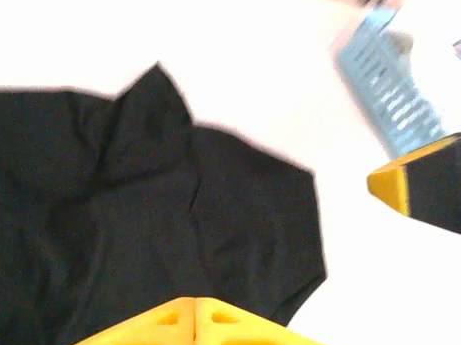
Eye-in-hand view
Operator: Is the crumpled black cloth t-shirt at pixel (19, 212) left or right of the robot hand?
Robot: left
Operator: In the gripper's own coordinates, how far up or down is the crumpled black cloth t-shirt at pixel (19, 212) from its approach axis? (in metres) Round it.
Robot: down by 0.09 m
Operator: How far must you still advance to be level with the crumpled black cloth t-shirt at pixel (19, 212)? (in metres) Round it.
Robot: ~0.20 m
